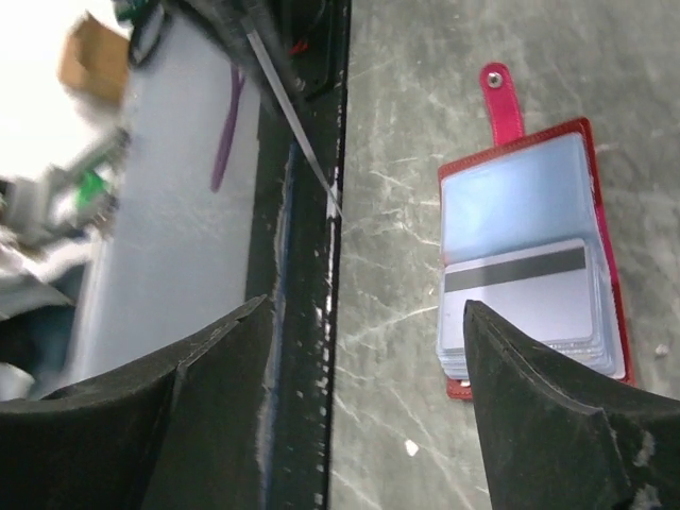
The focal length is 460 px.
How much extra depth does the point at (98, 117) have over the point at (211, 429)?
=> Close to 243.7 centimeters.
Depth of the point at (162, 91) from the viewer?
=> 76.5 centimeters.
Who is nearer to the camera, the point at (383, 163) or the point at (548, 90)?
=> The point at (548, 90) is closest.
The point at (496, 306) is how far from the camera?
=> It's about 25.3 centimeters away.
Looking at this photo, what's the depth of the point at (366, 397)?
=> I'd say 33.3 centimeters.
The point at (383, 163) from the point at (211, 429), distance?
=> About 30.5 centimeters apart.
